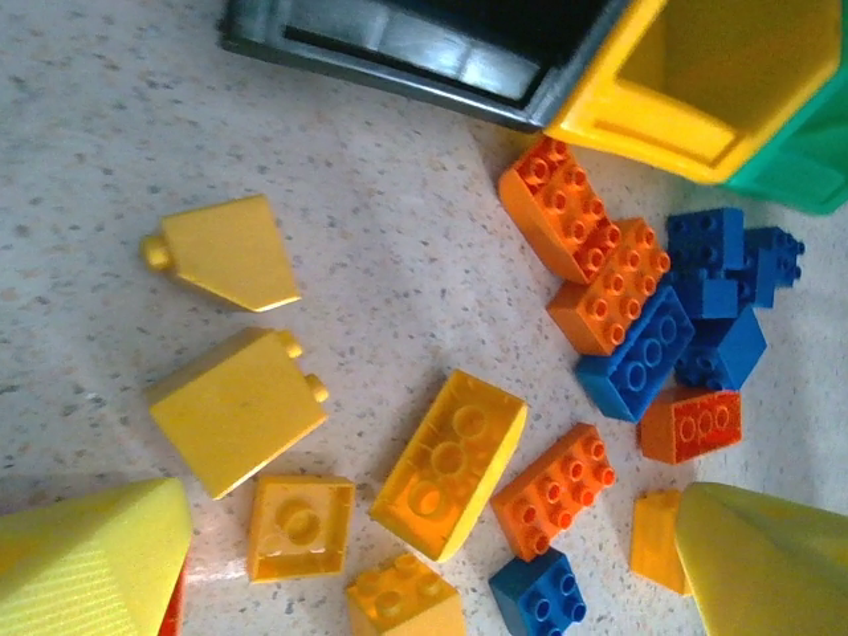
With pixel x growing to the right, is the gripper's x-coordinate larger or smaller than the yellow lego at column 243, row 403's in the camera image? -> larger
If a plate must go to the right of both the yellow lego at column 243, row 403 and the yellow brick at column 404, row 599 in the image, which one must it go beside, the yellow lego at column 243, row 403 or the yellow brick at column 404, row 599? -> the yellow brick
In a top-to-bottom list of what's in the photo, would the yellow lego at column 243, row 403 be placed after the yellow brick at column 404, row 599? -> no
